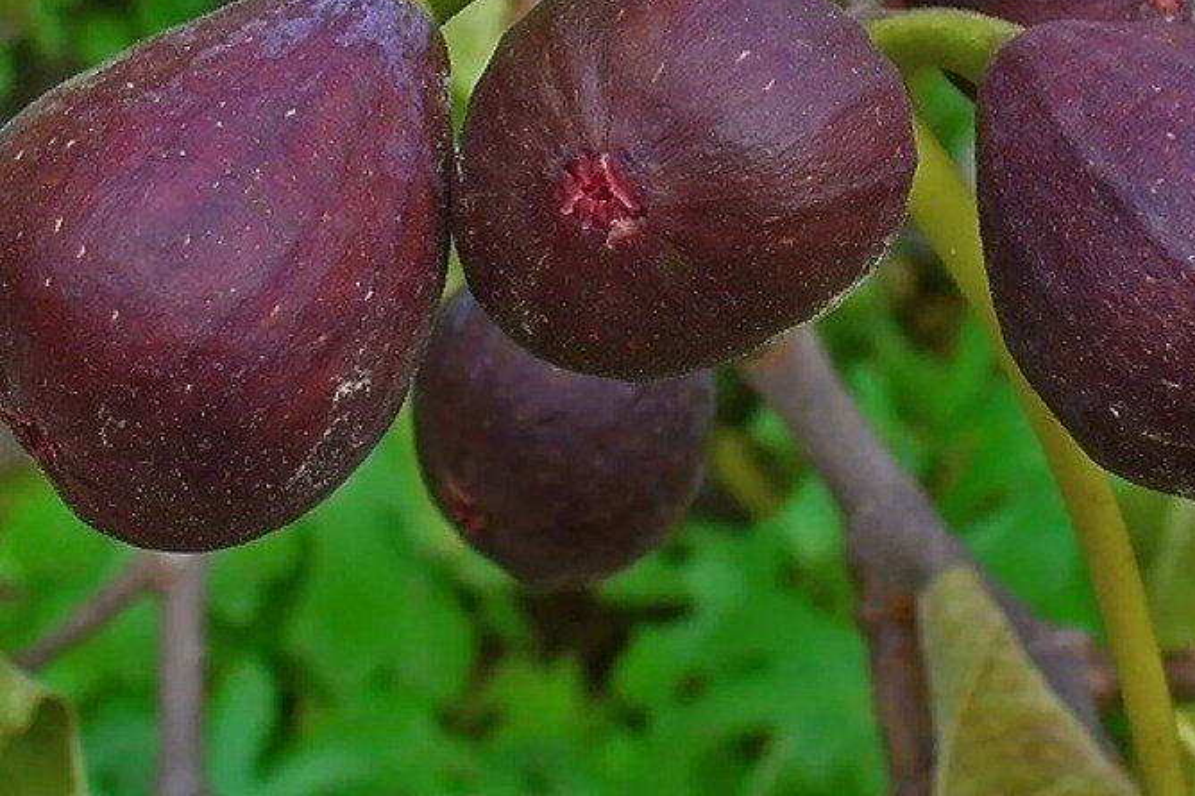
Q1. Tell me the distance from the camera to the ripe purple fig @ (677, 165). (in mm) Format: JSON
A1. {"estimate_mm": 319}

